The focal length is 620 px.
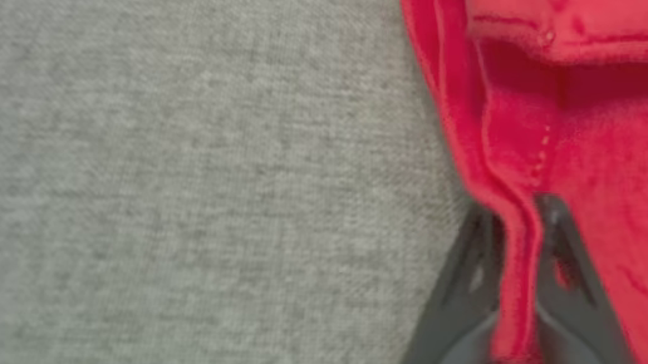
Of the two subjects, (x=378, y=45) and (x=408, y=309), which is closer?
(x=408, y=309)

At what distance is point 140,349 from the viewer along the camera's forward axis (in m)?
0.087

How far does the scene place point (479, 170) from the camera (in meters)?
0.090

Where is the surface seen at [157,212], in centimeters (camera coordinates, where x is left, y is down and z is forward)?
(2.3, 0.4, 9.7)

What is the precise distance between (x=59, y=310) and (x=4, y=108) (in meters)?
0.037

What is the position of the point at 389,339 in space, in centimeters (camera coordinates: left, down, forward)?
(-0.9, 2.1, 8.3)

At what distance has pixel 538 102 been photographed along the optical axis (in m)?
0.094

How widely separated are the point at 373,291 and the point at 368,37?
0.157ft

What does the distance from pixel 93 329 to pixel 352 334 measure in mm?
33

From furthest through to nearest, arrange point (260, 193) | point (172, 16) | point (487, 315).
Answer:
point (172, 16) → point (260, 193) → point (487, 315)

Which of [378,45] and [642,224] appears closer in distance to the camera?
[642,224]

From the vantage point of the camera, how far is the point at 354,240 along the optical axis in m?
0.091

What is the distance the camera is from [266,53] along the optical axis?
11.1cm

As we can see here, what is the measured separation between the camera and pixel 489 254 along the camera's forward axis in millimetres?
83

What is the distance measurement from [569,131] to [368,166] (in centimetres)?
3.3

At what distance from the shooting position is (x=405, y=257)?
0.291 feet

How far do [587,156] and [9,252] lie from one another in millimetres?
85

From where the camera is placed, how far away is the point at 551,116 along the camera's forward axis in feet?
0.309

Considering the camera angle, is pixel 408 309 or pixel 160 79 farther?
pixel 160 79

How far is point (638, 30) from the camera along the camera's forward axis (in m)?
0.088

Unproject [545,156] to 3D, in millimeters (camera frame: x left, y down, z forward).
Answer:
(-35, -4, 92)

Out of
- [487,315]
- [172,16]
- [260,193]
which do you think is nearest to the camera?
[487,315]
